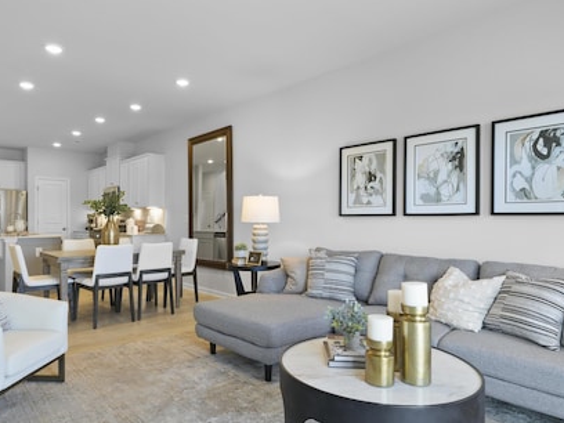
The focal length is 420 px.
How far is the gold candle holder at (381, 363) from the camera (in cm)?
177.2
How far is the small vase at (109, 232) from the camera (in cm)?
530.1
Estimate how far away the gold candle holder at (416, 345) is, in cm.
177.5
